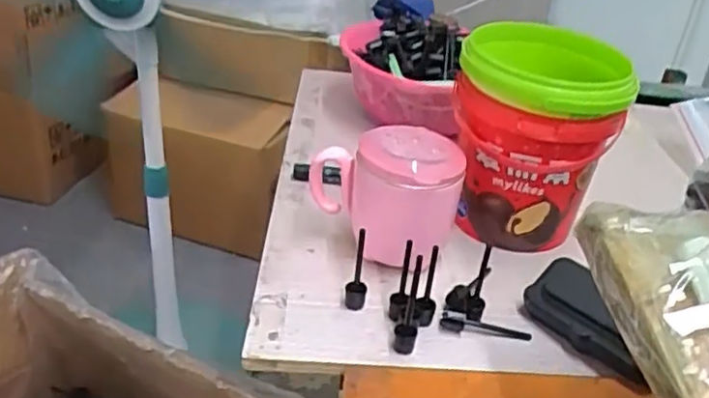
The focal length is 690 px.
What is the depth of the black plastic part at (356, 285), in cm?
46.6
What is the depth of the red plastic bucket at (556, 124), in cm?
56.2
